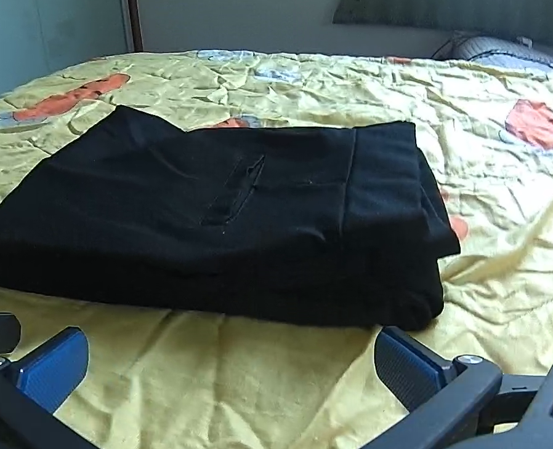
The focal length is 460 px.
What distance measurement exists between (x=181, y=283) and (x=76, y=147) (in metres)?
0.182

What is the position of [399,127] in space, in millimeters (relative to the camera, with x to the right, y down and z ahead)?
(86, -67, 308)

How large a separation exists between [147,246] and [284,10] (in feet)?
4.631

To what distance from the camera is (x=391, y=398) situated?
0.171 m

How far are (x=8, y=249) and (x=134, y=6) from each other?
5.218ft

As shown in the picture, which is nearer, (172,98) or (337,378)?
(337,378)

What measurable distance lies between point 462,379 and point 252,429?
0.100m

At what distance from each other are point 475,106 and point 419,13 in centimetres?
96.2

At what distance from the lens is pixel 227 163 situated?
0.305 m

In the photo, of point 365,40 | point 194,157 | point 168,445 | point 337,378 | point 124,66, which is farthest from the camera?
point 365,40

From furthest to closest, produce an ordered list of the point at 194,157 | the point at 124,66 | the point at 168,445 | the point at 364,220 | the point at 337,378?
the point at 124,66
the point at 194,157
the point at 364,220
the point at 337,378
the point at 168,445

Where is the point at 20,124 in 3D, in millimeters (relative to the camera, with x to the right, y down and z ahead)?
(-304, -121, 482)

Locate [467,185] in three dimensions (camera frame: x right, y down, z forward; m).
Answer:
(0.144, -0.029, 0.326)

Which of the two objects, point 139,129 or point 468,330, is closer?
point 468,330

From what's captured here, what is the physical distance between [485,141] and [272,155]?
8.85 inches

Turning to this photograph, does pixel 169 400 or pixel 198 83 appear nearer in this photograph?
pixel 169 400

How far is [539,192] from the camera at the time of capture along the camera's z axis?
31.6 centimetres

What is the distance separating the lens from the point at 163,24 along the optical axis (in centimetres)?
155.9

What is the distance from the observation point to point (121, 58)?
31.65 inches

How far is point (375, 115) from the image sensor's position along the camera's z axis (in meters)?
0.444

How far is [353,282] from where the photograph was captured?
8.45 inches

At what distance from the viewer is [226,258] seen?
0.208 metres

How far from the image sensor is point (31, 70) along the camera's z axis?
1.116 metres
